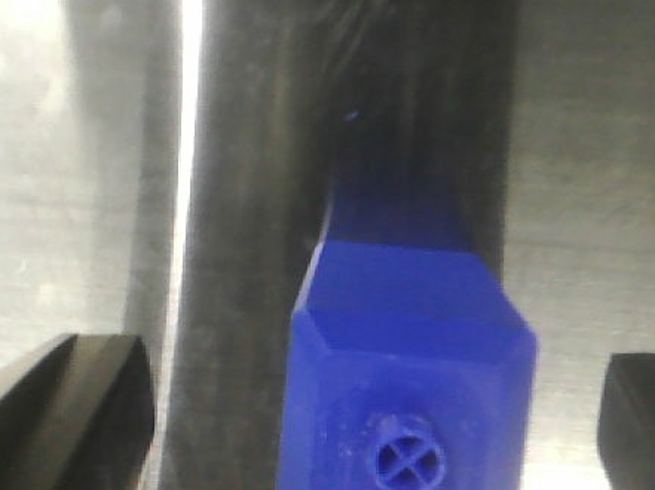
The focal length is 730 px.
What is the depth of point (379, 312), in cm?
13.6
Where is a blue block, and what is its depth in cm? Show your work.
Position in the image: (410, 367)
Endpoints: (287, 386), (528, 408)
Apparent size = √((528 − 287)² + (408 − 386)²) = 242 px
Real size ≈ 4.4 cm
Distance = focal length × real size / apparent size = 730 × 4.4 / 242 = 13.3 cm
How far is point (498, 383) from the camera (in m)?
0.129
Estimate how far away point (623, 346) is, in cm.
20.5
